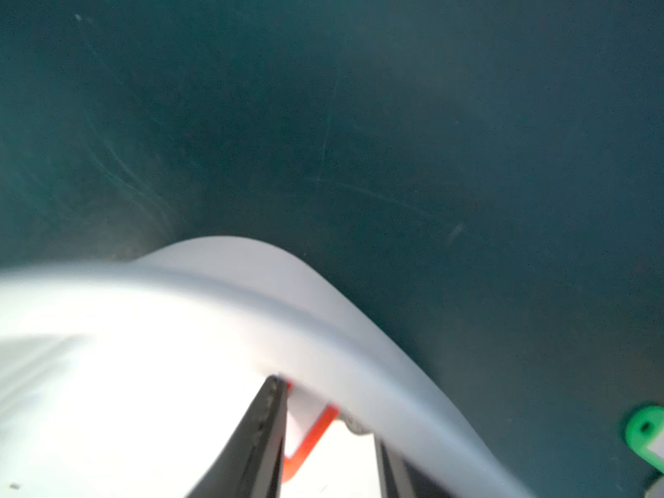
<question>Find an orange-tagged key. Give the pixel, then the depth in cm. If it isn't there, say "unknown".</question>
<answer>313,435, 10 centimeters</answer>
